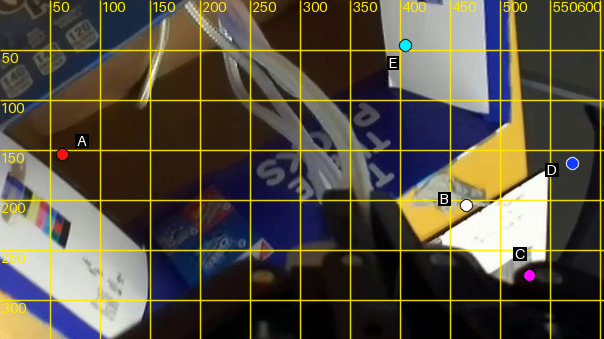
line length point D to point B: 176 centimetres
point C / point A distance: 39 centimetres
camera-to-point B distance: 80 centimetres
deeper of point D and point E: point D
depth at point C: 13 centimetres
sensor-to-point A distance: 45 centimetres
